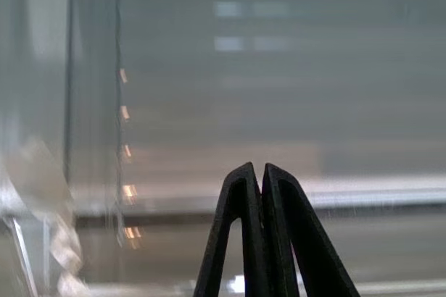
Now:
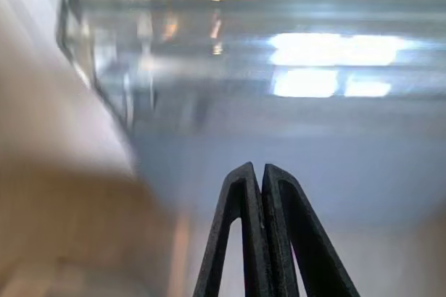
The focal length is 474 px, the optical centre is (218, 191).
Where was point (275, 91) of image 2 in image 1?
out of view
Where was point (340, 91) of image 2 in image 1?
out of view
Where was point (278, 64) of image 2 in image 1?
out of view
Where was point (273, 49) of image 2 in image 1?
out of view
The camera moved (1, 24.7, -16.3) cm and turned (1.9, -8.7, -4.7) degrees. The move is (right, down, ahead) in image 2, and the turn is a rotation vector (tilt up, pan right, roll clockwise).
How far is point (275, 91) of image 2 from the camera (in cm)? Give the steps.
Match in image 1: out of view, so can't triangulate
Depth ~ 55.9 cm
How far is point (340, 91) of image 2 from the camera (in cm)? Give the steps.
Match in image 1: out of view, so can't triangulate
Depth ~ 55.8 cm
